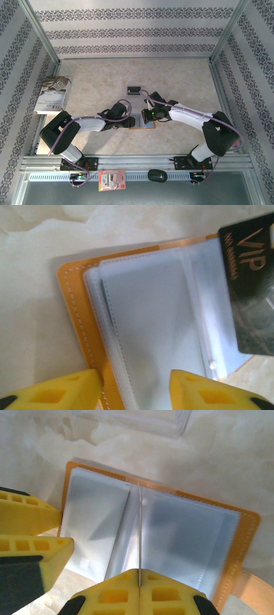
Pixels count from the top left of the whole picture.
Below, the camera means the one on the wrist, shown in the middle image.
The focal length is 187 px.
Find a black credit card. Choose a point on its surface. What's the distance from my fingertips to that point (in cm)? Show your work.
Where the fingertips would meet: pixel (131, 378), depth ≈ 9.4 cm
Black credit card: pixel (259, 285), depth ≈ 10.1 cm
Forward = object depth − fingertip depth = 10.1 − 9.4 = 0.7 cm
Right of the fingertips ≈ 7.0 cm
Down from the fingertips ≈ -4.8 cm
Total distance = √(forward² + right² + down²) = √(0.7² + 7.0² + (-4.8)²) = 8.5 cm
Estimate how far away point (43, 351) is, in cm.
8.3
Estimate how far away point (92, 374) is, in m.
0.087
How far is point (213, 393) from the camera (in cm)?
7.1
